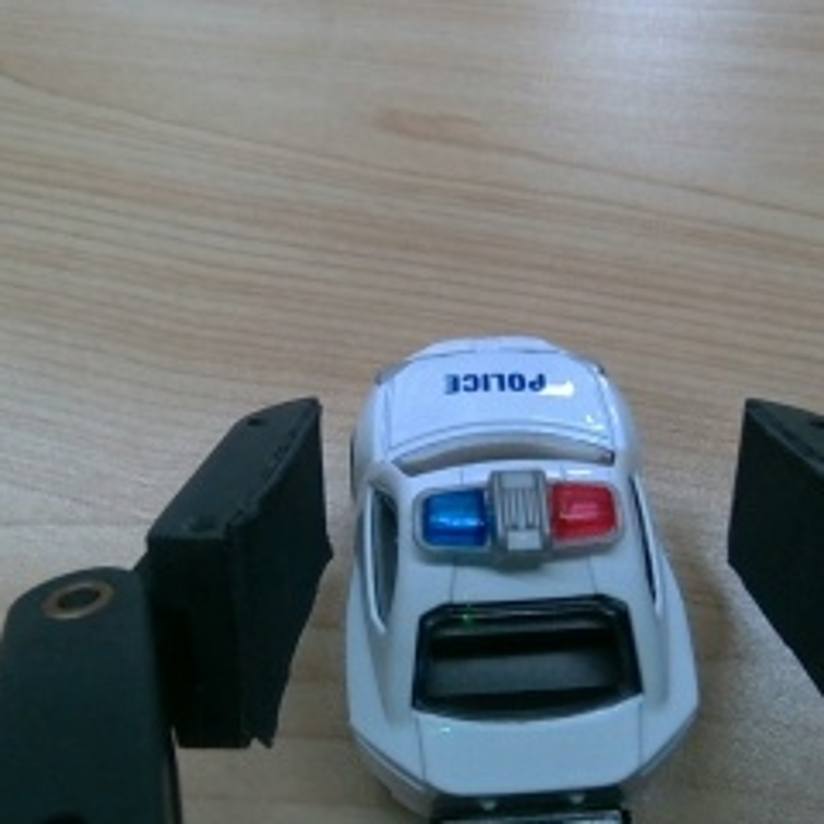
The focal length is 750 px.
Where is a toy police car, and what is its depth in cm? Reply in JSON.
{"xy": [523, 688], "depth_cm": 8.0}
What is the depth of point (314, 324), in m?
0.134
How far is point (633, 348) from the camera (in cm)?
13.2
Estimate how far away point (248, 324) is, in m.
0.134
